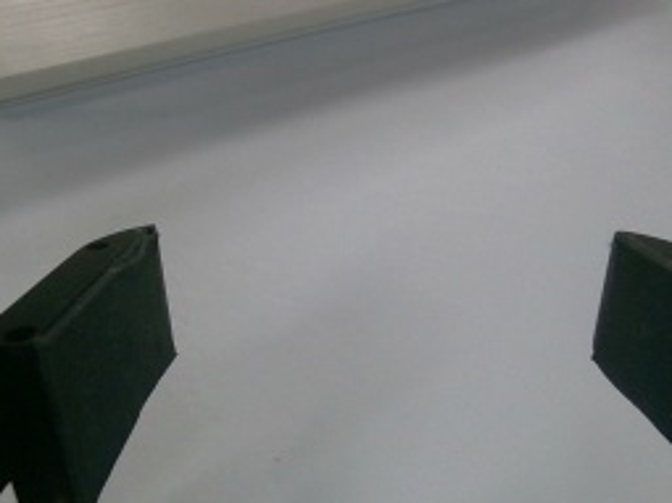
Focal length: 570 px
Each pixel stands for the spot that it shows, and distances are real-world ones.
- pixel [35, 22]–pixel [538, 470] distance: 0.238 m
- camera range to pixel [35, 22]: 0.218 m
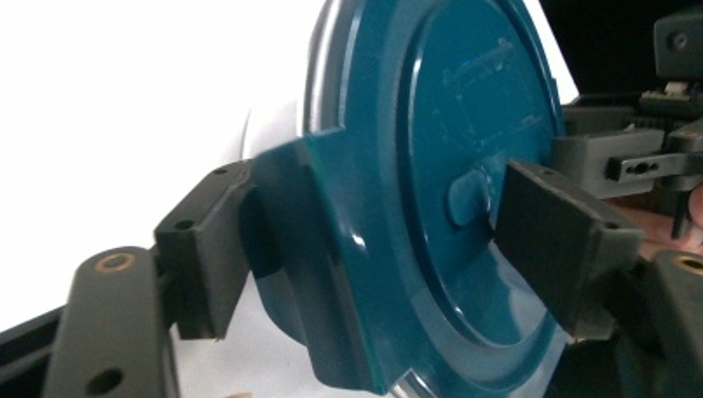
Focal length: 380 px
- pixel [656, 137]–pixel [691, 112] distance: 0.055 m
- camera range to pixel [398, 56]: 0.084 m
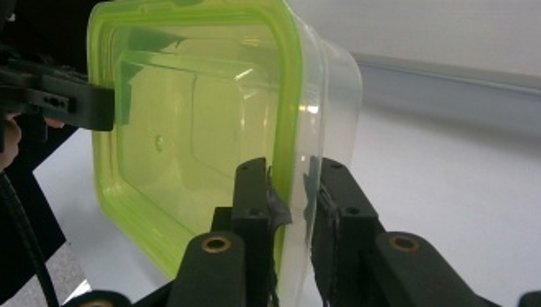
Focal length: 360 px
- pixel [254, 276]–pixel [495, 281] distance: 0.155 m
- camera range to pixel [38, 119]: 0.230 m
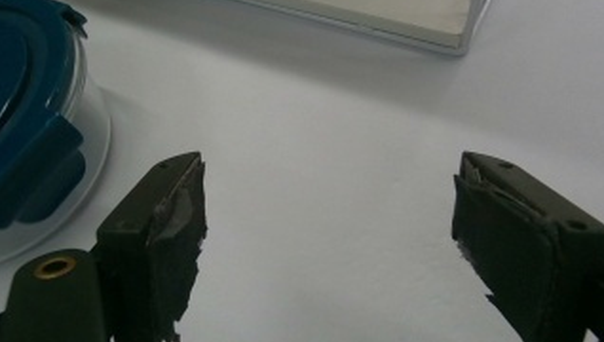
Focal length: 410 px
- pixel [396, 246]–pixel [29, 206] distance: 0.170 m
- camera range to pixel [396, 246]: 0.188 m
